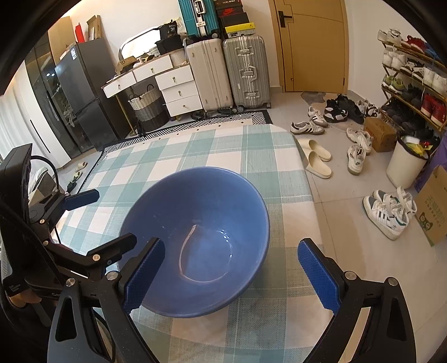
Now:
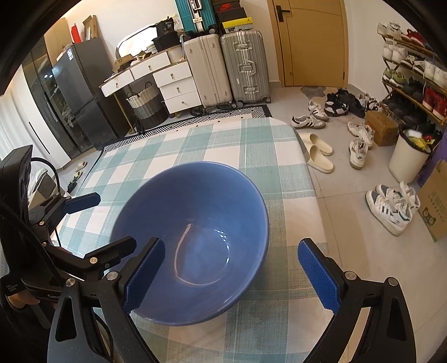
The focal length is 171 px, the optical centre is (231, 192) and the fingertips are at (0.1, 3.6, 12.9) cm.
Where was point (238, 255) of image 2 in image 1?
[240, 255]
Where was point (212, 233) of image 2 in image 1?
[215, 234]
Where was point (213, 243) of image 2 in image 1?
[217, 243]
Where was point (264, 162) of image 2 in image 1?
[264, 168]
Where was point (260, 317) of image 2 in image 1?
[259, 314]
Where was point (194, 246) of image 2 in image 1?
[198, 246]
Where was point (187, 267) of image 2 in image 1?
[191, 265]
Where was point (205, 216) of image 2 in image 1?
[208, 218]
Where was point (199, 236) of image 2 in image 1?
[203, 236]
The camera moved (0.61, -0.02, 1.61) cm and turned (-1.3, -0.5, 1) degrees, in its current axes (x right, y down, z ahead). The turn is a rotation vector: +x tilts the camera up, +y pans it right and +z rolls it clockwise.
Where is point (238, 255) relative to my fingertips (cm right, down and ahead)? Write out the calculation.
Match in image 1: (240, 255)
Lens distortion: small
Without the rotation = (240, 255) rotated by (1.3, 0.5, -1) degrees = (242, 250)
Disparity in y = 250 - 255 = -5 px, too small to triangulate
Depth by eye ≈ 18.9 cm
Right of the camera ≈ 0.9 cm
Down from the camera ≈ 7.3 cm
From the fingertips = (right, down, depth) - fingertips = (0.9, 7.3, 18.9) - (0.1, 3.6, 12.9) = (0.8, 3.7, 6.0) cm
Between the fingers? no
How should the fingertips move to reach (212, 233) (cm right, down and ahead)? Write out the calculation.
Match in image 1: (215, 234)
Lens distortion: small
Without the rotation = (215, 234) rotated by (1.3, 0.5, -1) degrees = (217, 230)
Disparity in x = 217 - 212 = 5 px, too small to triangulate
Depth by eye ≈ 22.7 cm
Right of the camera ≈ -2.5 cm
Down from the camera ≈ 5.6 cm
From the fingertips = (right, down, depth) - fingertips = (-2.5, 5.6, 22.7) - (0.1, 3.6, 12.9) = (-2.6, 2.0, 9.8) cm
Between the fingers? no
